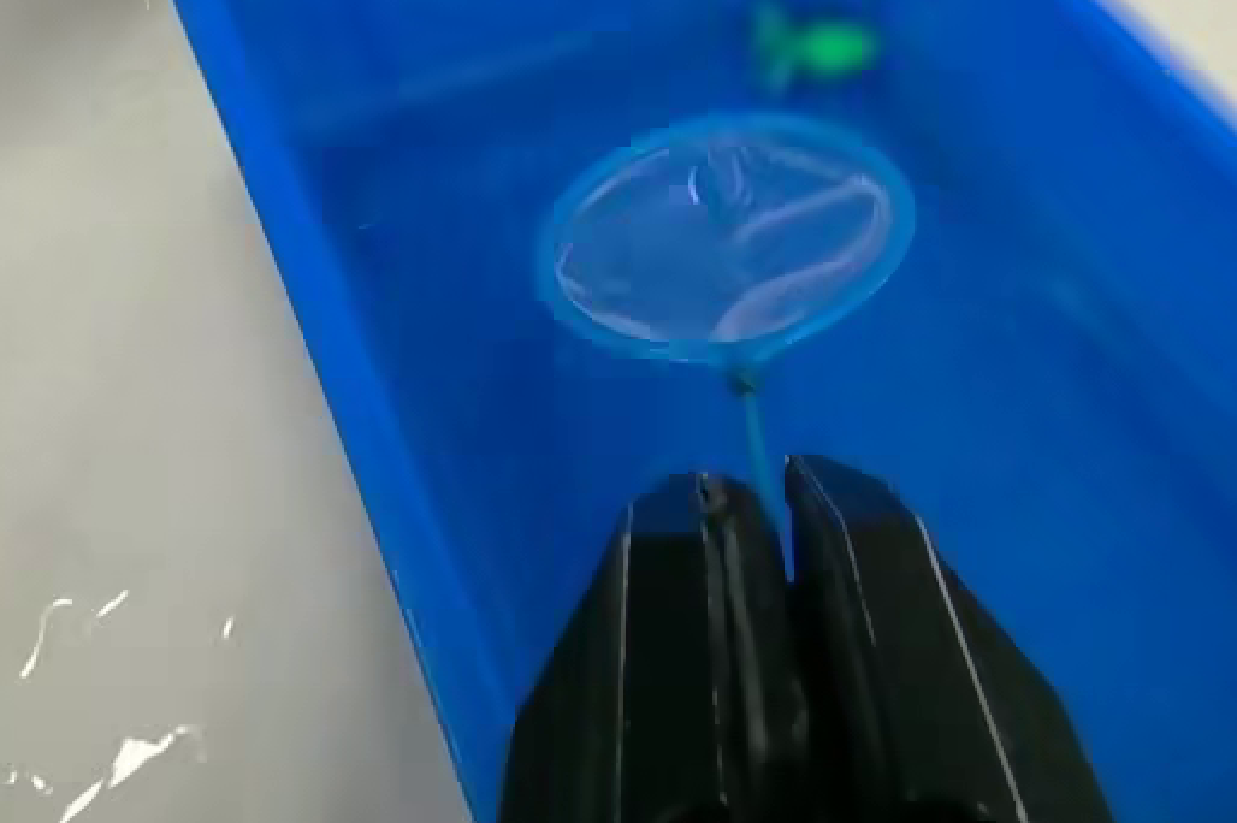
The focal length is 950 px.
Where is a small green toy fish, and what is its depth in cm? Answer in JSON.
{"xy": [795, 49], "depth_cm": 28.4}
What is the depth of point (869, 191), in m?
0.200
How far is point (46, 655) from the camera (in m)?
0.222
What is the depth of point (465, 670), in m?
0.135
